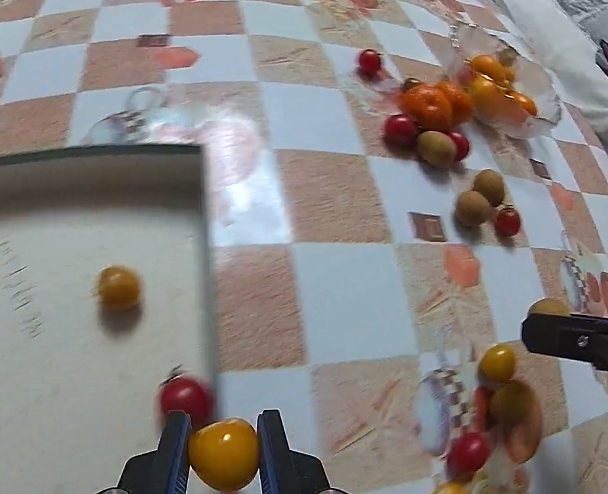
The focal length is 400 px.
If I'm looking through this camera, how far away is the point at [363, 109]? No need to be exact.
29 centimetres

If I'm looking through this camera, how far away is the point at [389, 183]? No need to be exact.
26 centimetres

If I'm looking through this camera, how far away is the point at [274, 362]? No need to be exact.
19 centimetres

If I'm looking through this camera, how far away is the point at [45, 392]? No need to be exact.
14 centimetres

If I'm looking through this camera, how far away is the point at [484, 33]? No need to be exact.
34 centimetres

If I'm looking through this camera, how far away is the point at [493, 74]? No need to be exact.
33 centimetres

Depth estimate for the point at [142, 162], please. No need to be exact.
19 centimetres

How far off is the point at [45, 392] from the point at [493, 74]? No need to be exact.
42 centimetres

